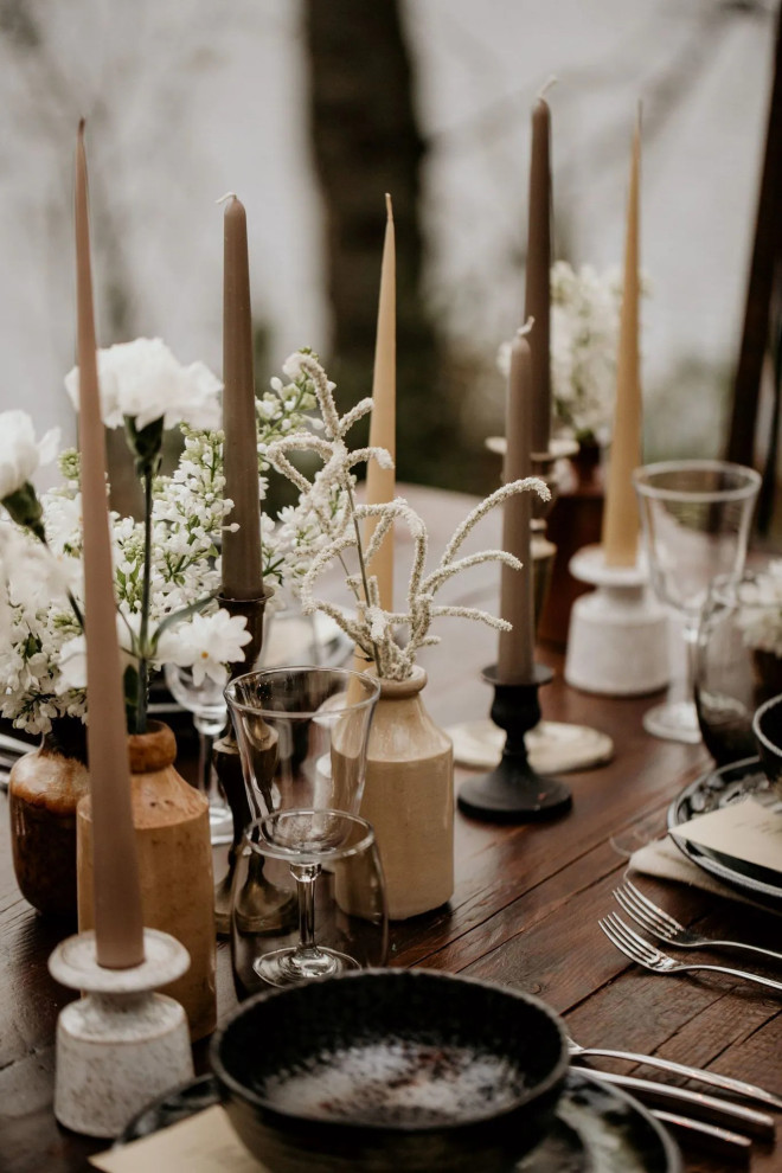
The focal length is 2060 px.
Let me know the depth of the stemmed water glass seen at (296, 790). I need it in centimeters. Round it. around 83 centimeters
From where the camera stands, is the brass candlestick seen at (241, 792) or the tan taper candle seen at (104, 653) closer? the tan taper candle
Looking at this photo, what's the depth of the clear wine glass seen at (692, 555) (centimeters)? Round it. around 116 centimeters
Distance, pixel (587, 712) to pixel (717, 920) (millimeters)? around 286 millimeters
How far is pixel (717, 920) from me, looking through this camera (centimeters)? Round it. around 91 centimeters
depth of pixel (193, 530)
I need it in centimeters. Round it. around 86 centimeters
